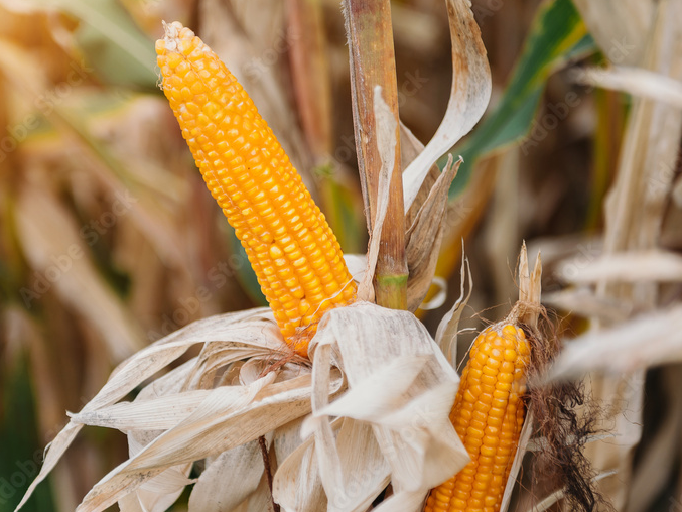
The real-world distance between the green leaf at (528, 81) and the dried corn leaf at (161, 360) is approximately 343 millimeters.
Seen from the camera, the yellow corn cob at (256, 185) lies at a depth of 328 millimeters.
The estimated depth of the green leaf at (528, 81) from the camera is 534 millimeters.
